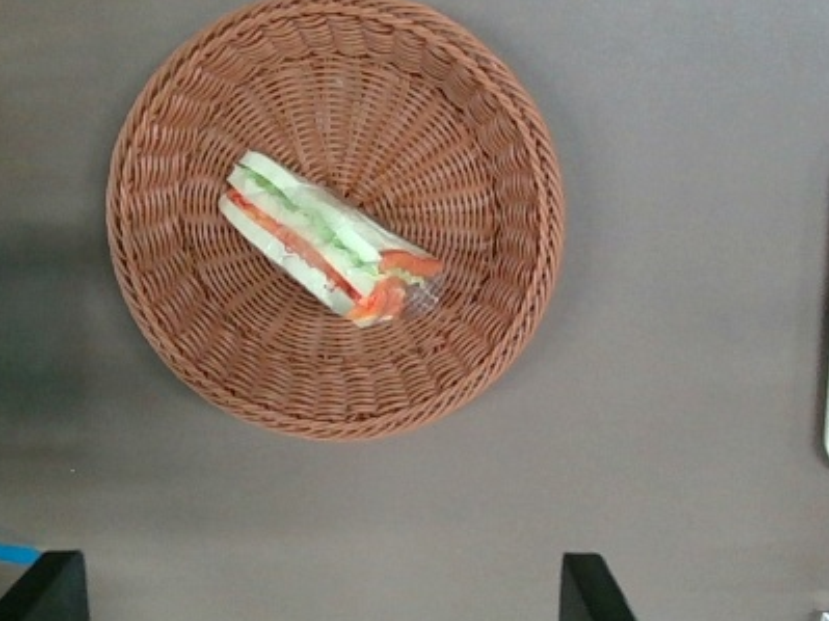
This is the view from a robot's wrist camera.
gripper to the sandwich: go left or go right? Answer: Left
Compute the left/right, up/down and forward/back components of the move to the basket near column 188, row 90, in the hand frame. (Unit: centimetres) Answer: Left: 11.3cm, up: 13.0cm and forward: 36.9cm
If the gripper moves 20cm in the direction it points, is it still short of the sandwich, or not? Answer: Yes
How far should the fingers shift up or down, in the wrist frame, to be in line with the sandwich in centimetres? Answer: Up: 4.2cm
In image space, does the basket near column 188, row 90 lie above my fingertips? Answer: Yes
